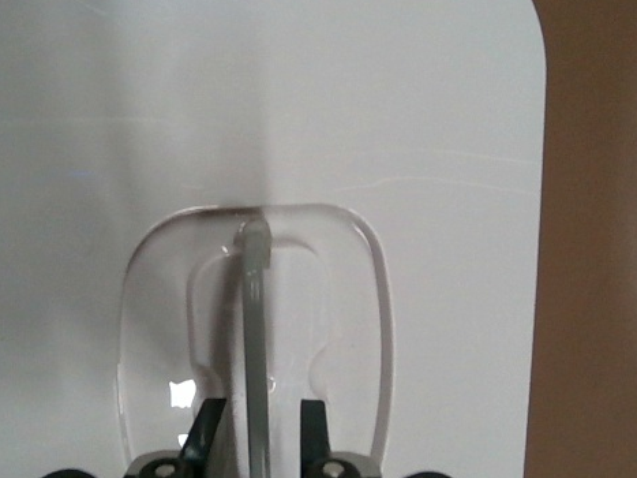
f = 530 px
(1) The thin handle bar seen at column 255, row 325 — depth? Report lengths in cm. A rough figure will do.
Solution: around 17 cm
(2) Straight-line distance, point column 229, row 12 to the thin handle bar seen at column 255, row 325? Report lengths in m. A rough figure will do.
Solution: around 0.10 m
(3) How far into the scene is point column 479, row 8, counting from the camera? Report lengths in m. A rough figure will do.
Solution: around 0.19 m
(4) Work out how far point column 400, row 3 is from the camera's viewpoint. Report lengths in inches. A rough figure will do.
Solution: around 7 in
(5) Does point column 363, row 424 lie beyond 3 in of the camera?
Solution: yes
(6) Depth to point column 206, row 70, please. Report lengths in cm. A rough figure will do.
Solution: around 16 cm
